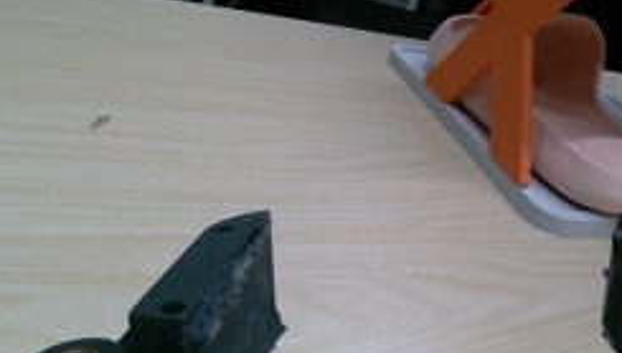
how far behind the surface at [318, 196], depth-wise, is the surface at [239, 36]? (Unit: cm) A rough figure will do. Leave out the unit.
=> 17
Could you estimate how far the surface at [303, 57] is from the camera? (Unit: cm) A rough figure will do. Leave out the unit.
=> 45
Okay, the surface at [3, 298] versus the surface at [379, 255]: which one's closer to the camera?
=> surface at [3, 298]
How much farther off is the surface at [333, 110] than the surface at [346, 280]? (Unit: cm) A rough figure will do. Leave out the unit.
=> 14
